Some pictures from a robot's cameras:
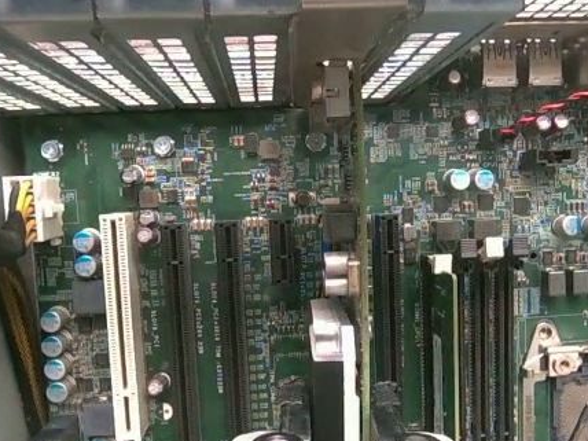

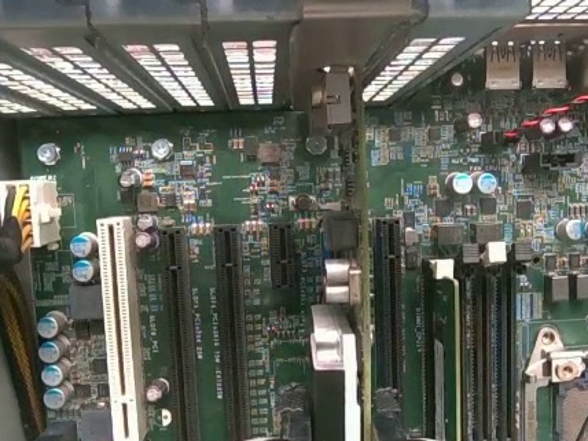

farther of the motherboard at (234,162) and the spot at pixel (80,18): the motherboard at (234,162)
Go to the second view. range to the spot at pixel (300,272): 8.4 inches
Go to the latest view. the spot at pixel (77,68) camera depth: 5.2 inches
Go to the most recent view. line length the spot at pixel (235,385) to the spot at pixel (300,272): 2.0 inches
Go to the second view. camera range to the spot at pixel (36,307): 8.2 inches
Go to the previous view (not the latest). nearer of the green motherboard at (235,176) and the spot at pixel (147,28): the spot at pixel (147,28)
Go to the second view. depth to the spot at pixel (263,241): 8.3 inches
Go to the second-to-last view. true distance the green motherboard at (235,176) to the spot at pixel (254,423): 3.9 inches
